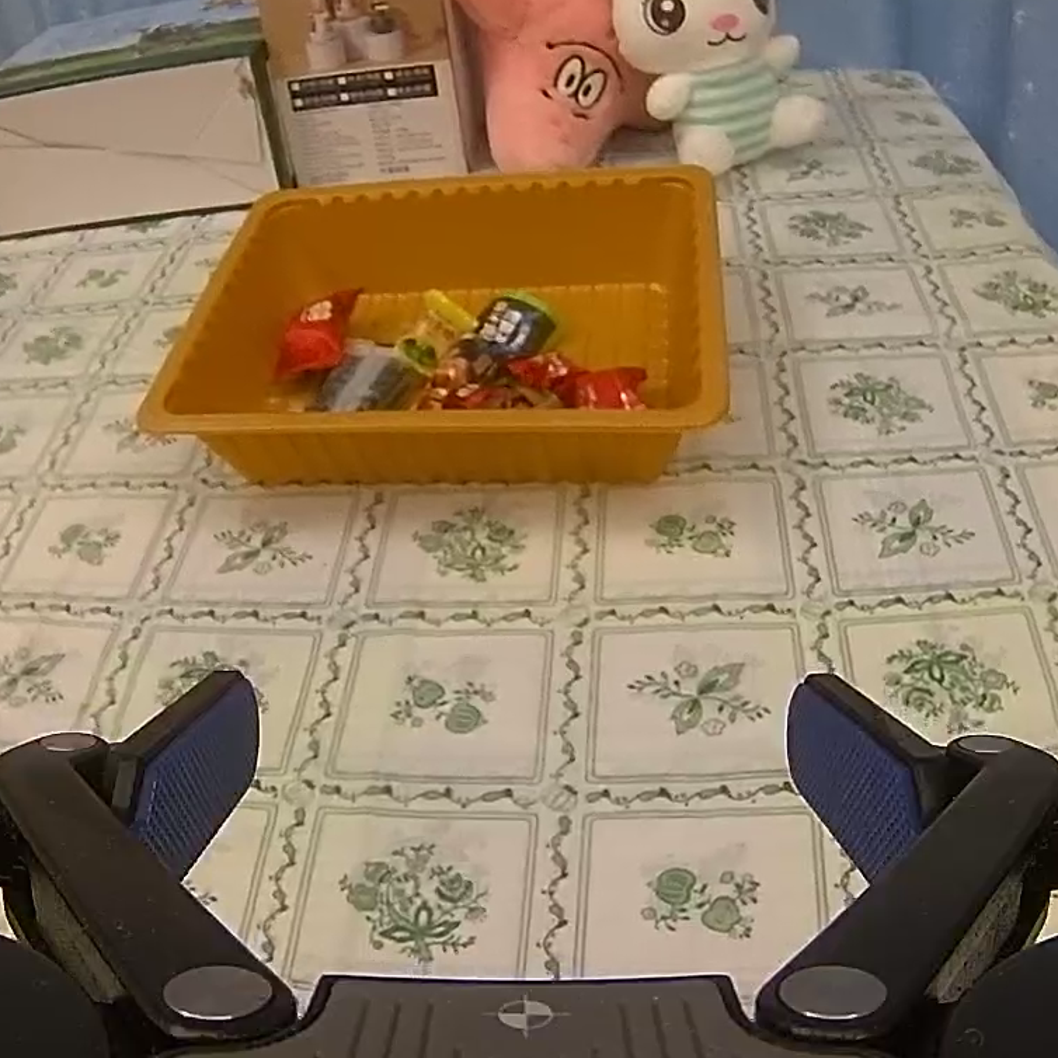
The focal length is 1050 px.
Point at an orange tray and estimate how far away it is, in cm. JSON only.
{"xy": [623, 250], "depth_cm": 58.6}
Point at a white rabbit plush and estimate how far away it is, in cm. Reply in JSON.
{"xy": [693, 16], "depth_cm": 63.6}
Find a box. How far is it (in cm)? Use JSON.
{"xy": [373, 91], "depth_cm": 70.8}
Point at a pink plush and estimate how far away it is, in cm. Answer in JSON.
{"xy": [553, 73], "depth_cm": 69.1}
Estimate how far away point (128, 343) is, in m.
0.626
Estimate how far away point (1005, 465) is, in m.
0.459
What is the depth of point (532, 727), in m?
0.387
